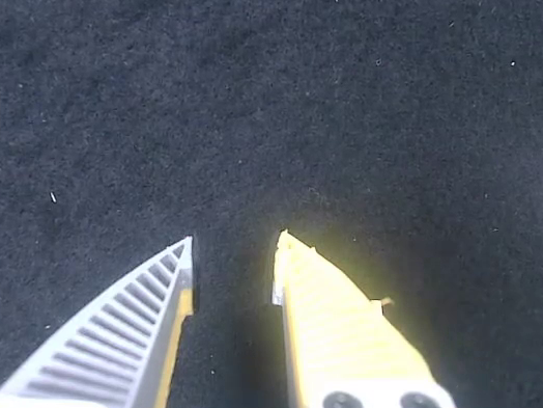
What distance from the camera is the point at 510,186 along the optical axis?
197mm

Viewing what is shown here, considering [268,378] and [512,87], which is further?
[512,87]

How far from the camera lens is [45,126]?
0.532ft

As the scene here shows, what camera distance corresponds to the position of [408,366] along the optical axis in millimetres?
89

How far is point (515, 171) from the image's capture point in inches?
7.81

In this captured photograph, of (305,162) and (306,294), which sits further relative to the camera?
(305,162)

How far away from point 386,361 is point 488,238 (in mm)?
122

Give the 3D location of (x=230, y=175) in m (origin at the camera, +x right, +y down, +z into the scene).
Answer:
(-0.015, -0.010, 0.174)

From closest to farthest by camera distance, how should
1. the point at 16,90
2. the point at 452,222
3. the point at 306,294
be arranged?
the point at 306,294, the point at 16,90, the point at 452,222

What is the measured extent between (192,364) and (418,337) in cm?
8.4

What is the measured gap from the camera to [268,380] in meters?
0.169

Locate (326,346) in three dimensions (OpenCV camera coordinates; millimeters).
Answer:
(11, 28, 95)

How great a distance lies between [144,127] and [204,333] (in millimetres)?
77

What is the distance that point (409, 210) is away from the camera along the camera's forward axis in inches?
7.36

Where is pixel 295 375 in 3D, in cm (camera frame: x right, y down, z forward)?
(0.5, 3.3, 9.3)

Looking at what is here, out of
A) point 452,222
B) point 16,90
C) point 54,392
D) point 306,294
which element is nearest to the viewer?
point 54,392

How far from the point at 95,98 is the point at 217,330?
3.70 inches

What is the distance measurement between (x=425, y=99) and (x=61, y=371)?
0.164m

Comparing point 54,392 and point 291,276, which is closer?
point 54,392

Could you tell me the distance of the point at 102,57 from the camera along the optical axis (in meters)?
0.169

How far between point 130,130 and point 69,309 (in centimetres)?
6.5

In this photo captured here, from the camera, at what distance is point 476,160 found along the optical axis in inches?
7.69

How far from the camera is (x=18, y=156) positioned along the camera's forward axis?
0.523 feet
